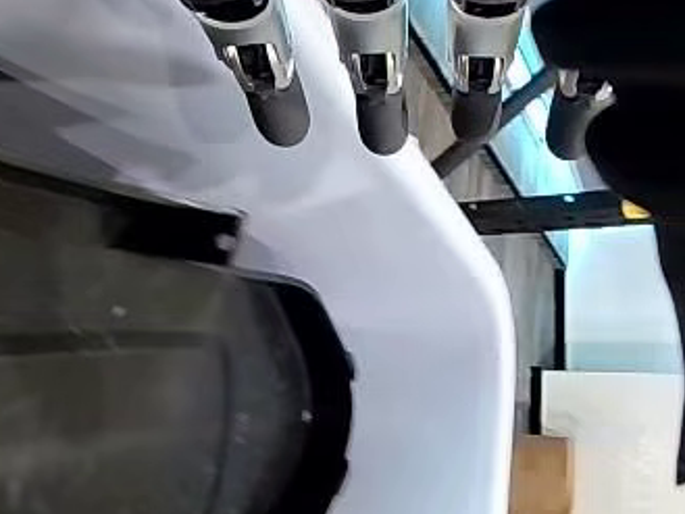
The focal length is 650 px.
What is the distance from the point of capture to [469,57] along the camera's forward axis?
148 millimetres

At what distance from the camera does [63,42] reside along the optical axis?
16.0cm

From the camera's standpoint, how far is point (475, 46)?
0.14 metres

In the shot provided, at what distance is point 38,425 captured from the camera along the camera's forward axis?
6.94 inches

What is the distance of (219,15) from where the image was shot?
0.12 meters

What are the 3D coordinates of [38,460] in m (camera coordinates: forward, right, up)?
(0.175, -0.077, -0.052)

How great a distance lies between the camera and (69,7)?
0.491 ft

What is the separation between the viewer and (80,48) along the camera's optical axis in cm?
16.2

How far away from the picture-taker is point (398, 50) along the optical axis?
146 mm

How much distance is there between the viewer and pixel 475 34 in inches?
5.48
